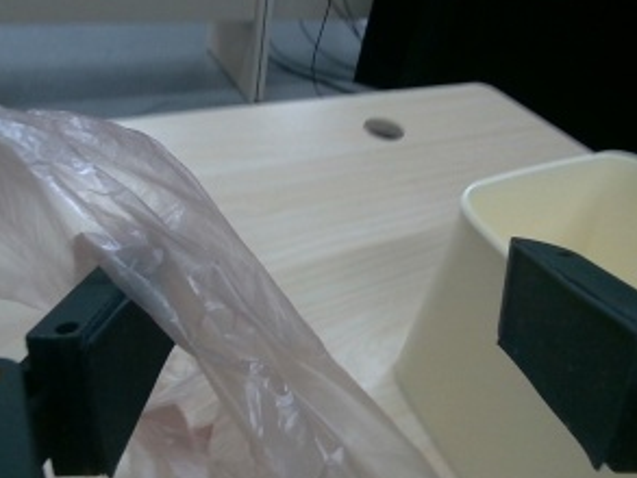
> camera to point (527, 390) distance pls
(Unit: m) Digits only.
0.211
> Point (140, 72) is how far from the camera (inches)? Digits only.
77.4
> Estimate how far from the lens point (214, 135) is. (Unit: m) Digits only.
0.494
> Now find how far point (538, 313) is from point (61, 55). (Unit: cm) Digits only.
233.1
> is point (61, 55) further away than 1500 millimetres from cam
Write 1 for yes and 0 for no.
1
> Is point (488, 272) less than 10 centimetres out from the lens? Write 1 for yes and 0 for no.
0
